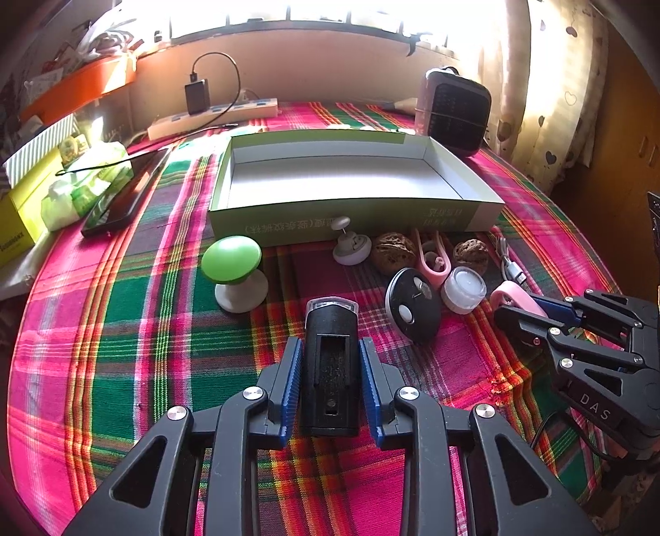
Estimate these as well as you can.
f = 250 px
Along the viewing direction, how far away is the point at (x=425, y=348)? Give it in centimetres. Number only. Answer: 13.4
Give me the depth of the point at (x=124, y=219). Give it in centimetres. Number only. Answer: 17.6
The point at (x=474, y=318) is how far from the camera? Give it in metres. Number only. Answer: 0.148
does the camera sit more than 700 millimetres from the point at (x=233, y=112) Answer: No
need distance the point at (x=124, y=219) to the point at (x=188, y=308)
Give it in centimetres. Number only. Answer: 13.4
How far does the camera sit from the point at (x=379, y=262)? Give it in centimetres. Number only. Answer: 15.2
